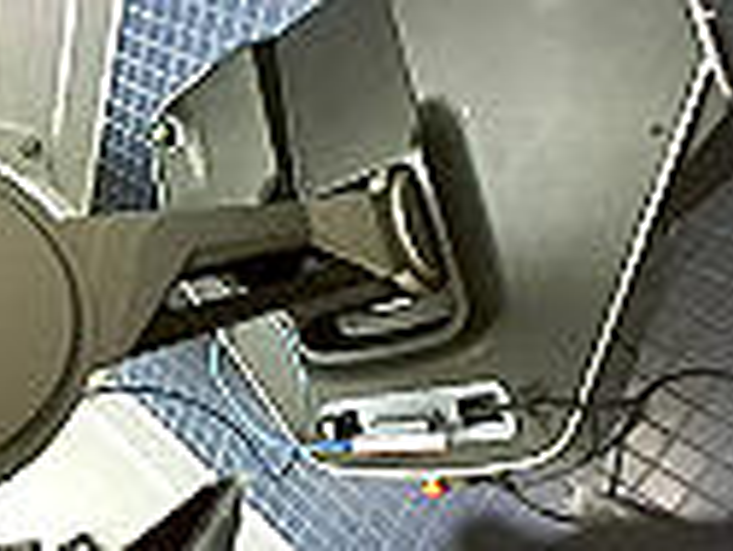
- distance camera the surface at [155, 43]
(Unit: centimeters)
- 108.6 cm
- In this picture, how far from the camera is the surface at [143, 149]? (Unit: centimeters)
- 115.3 cm
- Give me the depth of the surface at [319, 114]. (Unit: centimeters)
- 61.5 cm
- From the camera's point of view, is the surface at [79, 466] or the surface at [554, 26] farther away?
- the surface at [79, 466]
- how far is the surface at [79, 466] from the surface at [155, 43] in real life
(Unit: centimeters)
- 104.8 cm
